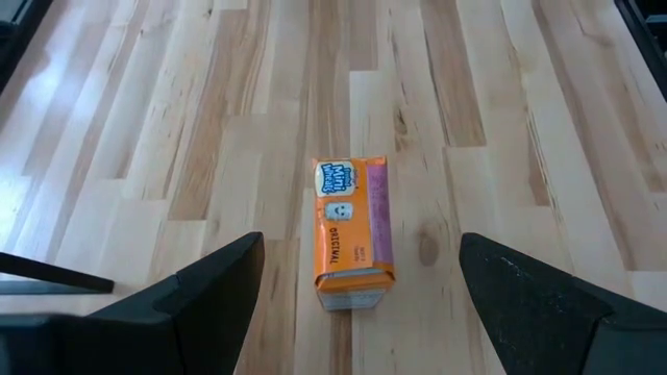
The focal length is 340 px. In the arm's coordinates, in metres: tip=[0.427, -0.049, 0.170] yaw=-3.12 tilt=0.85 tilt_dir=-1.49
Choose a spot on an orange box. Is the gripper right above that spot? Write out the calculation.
Orange box: pixel (352, 256)
Going straight down, the gripper lands at: (367, 292)
Error right in the image ≈ -0.006 m
Error up in the image ≈ 0.013 m
Image right, in the arm's axes = (cos(yaw), sin(yaw)) = (cos(-3.12), sin(-3.12)) = (-1.000, -0.022)
Image up, in the arm's axes = (-sin(yaw), cos(yaw)) = (0.022, -1.000)
Move = error right * image right + error up * image up = -0.006 * (-1.000, -0.022) + 0.013 * (0.022, -1.000) = (0.006, -0.013) m
New position = tip + move = (0.427, -0.049) + (0.006, -0.013) = (0.433, -0.062) m
Distance to move = sqrt(0.006^2 + (-0.013)^2) = 0.014 m
Lined up (within 0.02 m)? 0.014 < 0.02, so yes
